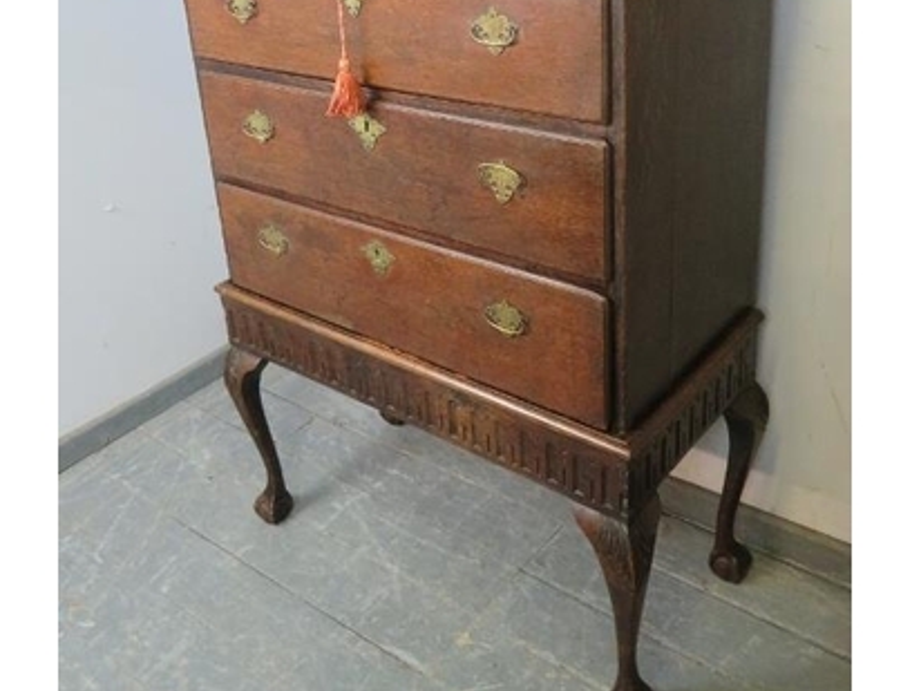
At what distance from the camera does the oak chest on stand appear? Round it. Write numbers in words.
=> two hundred three centimetres
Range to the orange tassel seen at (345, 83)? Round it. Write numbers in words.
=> two hundred eighteen centimetres
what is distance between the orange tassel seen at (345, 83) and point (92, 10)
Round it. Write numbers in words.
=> ninety-three centimetres
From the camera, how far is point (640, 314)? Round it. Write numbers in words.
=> two hundred ten centimetres
